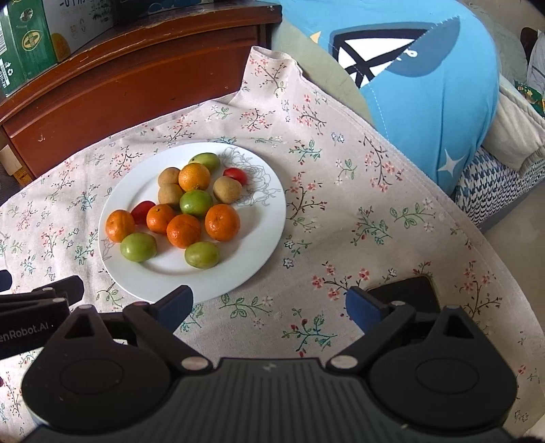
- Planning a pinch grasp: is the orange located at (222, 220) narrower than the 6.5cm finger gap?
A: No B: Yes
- B
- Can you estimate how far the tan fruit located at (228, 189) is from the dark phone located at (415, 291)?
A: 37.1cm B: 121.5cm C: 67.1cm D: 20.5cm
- D
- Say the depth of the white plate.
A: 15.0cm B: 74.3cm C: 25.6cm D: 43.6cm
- C
